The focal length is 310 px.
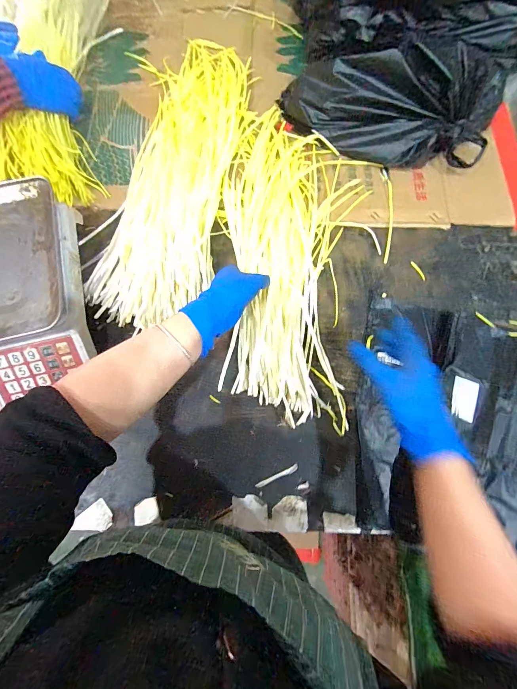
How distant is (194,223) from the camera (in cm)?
50.2

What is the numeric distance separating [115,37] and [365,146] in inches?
23.09

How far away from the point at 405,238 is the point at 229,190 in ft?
1.057

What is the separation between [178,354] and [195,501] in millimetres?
240

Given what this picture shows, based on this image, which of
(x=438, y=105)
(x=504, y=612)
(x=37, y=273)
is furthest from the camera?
(x=438, y=105)

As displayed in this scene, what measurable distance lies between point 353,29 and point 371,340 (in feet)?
1.700

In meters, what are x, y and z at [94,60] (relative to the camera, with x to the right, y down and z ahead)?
(-0.339, -0.589, 0.640)

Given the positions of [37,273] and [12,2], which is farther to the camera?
[12,2]

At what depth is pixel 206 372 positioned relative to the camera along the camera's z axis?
49.0 cm

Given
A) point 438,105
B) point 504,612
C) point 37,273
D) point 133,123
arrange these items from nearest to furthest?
1. point 504,612
2. point 37,273
3. point 438,105
4. point 133,123

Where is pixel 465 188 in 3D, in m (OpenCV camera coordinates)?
(0.381, -0.288, 0.569)

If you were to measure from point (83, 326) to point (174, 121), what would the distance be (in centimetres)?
37.3

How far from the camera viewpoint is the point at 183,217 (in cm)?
49.8

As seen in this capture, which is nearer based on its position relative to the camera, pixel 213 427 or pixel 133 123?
pixel 213 427

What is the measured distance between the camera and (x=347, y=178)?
1.898ft

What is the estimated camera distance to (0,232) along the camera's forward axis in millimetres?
438

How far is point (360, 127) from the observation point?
55.4 centimetres

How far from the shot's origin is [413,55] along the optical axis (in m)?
0.515

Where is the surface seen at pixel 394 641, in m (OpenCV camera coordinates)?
(0.236, 0.513, 0.533)

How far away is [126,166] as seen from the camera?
22.69 inches

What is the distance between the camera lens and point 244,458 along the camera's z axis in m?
0.465

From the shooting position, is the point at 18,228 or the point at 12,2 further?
the point at 12,2

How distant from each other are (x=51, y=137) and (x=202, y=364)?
1.606ft
